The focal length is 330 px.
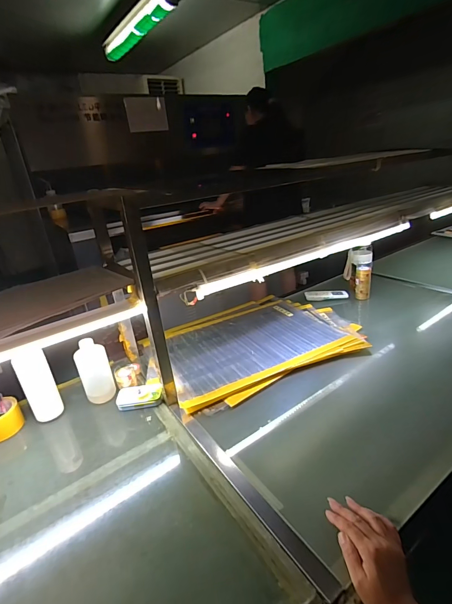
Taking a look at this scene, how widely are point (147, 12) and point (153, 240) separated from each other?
4.759ft

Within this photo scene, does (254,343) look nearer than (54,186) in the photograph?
Yes

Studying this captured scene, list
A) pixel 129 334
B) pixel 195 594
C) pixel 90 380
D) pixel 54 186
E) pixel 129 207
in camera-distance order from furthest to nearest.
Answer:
pixel 54 186
pixel 129 334
pixel 90 380
pixel 129 207
pixel 195 594

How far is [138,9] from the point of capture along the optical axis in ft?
7.17

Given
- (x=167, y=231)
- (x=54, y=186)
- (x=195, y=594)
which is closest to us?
(x=195, y=594)

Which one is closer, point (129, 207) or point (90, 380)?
point (129, 207)

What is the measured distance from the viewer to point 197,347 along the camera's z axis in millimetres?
1057

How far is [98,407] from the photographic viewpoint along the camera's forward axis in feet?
2.87

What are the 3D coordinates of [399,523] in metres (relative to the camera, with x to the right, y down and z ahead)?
(0.276, 0.351, 0.530)

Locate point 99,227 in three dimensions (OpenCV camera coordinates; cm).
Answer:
(-33.3, -19.6, 88.0)

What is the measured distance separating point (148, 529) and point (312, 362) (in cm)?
57.0

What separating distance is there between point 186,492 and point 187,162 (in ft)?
7.67

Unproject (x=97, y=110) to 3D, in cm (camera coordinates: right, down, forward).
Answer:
(-83.2, -123.5, 215.7)

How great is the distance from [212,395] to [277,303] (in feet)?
1.88

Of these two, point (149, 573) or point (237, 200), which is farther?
point (237, 200)

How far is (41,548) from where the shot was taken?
74.6 centimetres

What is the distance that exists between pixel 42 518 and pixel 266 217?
1914 mm

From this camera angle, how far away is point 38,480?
65.9 cm

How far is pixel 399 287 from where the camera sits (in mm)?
1343

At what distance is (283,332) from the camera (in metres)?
1.09

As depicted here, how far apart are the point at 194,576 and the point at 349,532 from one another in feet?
0.78

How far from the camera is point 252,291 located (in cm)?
224.7

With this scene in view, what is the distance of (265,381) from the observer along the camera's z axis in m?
0.89
